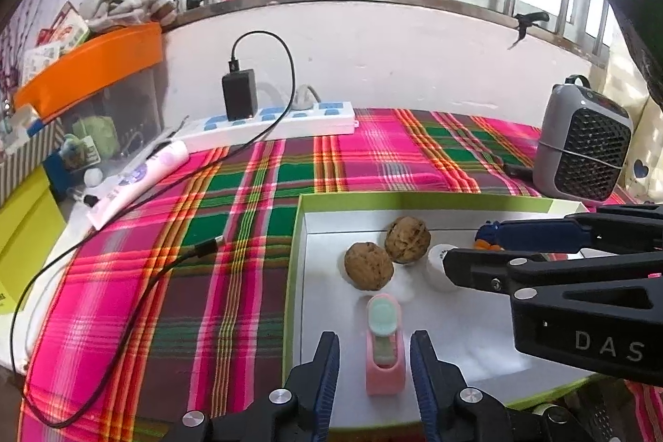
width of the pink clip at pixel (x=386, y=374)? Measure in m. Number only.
0.017
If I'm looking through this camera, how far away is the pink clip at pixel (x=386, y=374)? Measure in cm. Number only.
12.2
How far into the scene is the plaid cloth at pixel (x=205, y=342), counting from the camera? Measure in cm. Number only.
14.6
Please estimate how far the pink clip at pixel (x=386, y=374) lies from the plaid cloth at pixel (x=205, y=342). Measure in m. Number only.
0.105
